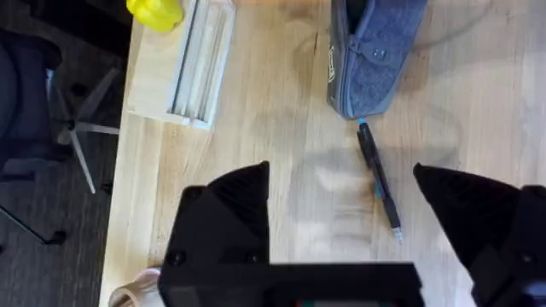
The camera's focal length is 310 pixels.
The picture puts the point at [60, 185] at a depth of 173.0 centimeters.
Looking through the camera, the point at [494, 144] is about 33.9 centimeters away.
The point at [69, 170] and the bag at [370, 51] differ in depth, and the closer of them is the bag at [370, 51].
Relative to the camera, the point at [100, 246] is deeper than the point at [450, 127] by 125.6 centimeters.
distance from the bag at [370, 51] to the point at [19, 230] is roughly 224.2 centimeters
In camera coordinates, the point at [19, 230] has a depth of 181.4 centimeters.
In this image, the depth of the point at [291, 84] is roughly 42.2 centimeters.
